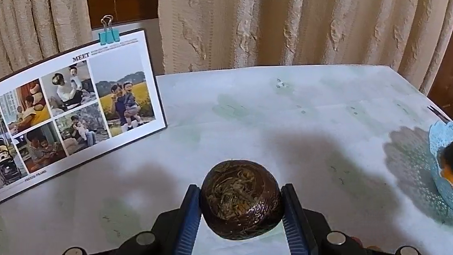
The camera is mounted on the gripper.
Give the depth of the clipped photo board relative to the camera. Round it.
24 cm.
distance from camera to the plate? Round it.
23 cm.
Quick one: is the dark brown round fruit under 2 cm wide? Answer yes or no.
No.
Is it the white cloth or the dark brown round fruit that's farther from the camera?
The white cloth.
